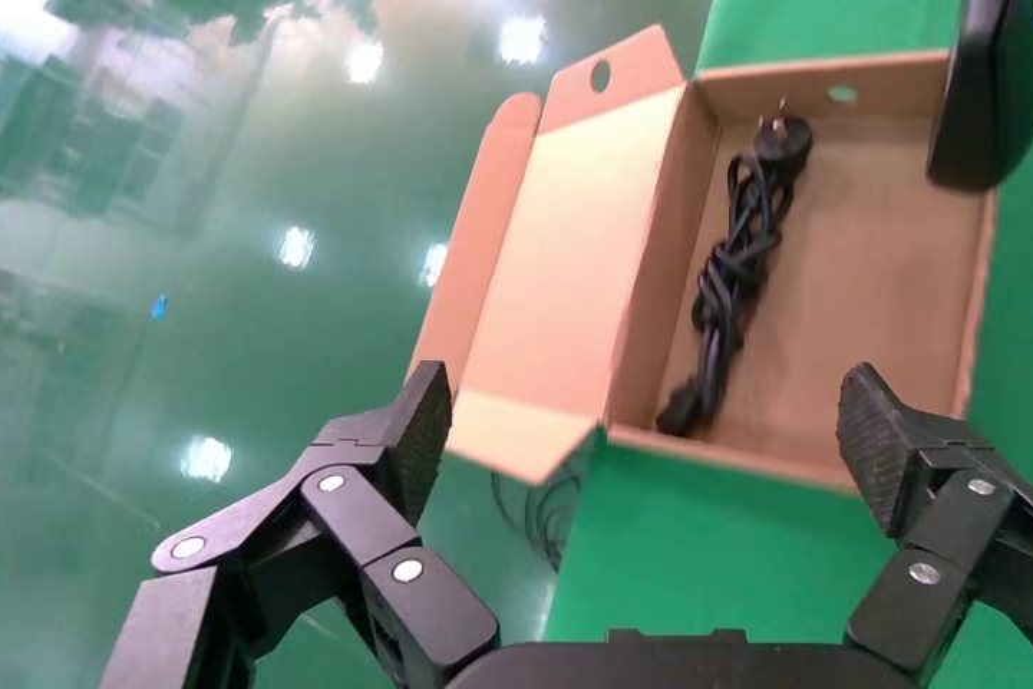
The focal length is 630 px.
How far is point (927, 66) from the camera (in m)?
0.325
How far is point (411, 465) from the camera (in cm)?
12.9
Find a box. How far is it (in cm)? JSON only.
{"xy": [590, 226], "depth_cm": 45.3}
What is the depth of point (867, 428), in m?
0.142
